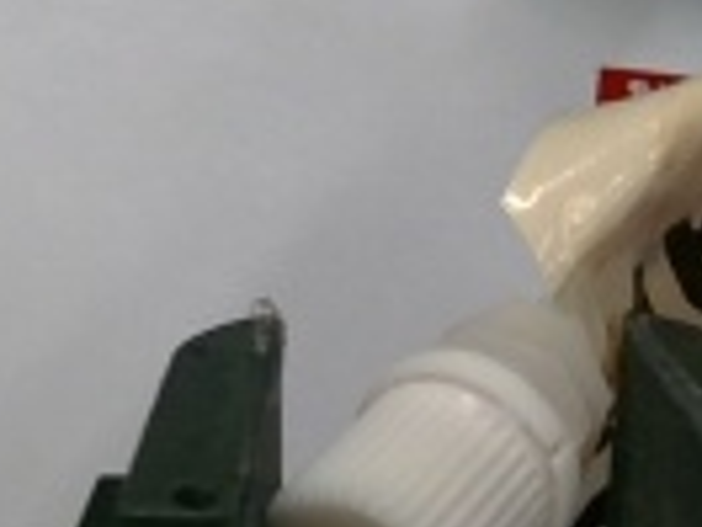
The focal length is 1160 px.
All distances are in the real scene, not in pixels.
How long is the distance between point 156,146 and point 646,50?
166mm

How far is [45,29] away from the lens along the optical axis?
423 millimetres

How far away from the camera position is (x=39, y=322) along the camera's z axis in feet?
1.072

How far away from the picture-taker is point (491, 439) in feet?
0.368

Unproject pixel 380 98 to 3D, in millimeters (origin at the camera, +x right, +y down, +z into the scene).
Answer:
(9, -54, 385)

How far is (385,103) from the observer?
38.2cm

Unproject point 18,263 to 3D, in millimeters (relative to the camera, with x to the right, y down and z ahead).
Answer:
(-99, 0, 343)

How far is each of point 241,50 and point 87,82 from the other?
2.13 inches

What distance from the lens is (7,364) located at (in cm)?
31.6

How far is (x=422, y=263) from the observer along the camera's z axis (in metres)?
0.333

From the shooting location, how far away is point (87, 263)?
341 millimetres

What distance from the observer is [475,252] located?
336mm

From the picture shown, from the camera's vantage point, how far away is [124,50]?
41.1 cm

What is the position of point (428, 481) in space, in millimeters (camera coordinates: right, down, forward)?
(7, 21, 108)
